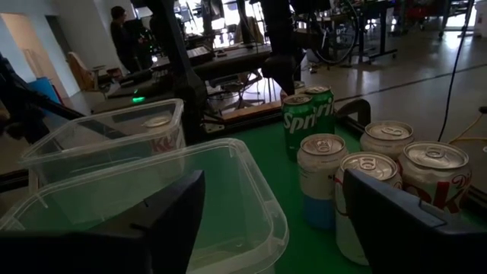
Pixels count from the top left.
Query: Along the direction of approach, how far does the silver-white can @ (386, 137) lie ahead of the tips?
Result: 0.189m
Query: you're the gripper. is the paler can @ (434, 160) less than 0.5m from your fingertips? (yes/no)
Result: yes
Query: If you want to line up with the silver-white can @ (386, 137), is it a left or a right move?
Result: right
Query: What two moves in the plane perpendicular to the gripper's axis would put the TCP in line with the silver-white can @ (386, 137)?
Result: right by 0.162m, then down by 0.050m
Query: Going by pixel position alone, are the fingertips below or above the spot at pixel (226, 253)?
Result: above
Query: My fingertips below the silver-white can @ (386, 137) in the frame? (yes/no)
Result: yes
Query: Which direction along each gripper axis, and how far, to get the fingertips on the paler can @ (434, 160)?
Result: right by 0.179m, then down by 0.052m, then forward by 0.128m
